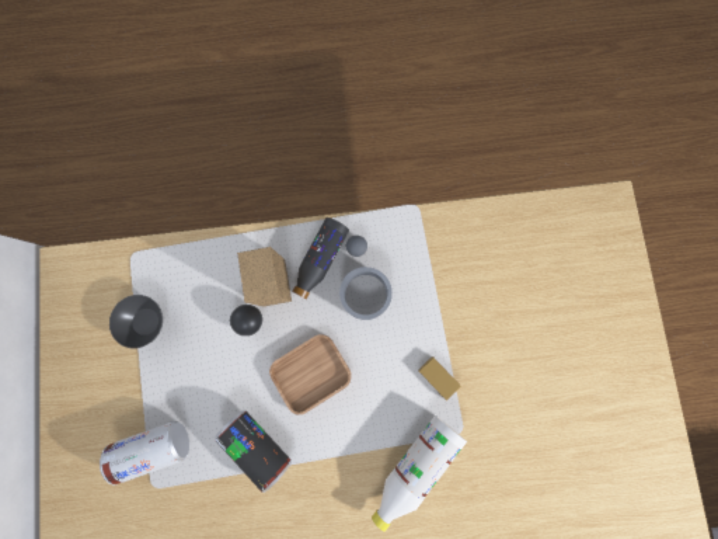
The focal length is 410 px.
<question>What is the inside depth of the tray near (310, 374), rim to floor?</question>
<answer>about 15 millimetres</answer>
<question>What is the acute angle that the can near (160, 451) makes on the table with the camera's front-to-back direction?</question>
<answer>about 76°</answer>
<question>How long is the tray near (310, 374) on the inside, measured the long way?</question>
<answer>about 116 millimetres</answer>
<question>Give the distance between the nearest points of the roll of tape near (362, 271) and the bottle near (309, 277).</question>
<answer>about 35 millimetres</answer>
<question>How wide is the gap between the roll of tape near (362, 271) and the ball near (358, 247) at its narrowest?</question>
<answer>about 25 millimetres</answer>
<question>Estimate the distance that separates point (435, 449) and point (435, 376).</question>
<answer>about 118 millimetres</answer>
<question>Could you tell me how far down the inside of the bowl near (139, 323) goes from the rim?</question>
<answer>about 32 millimetres</answer>
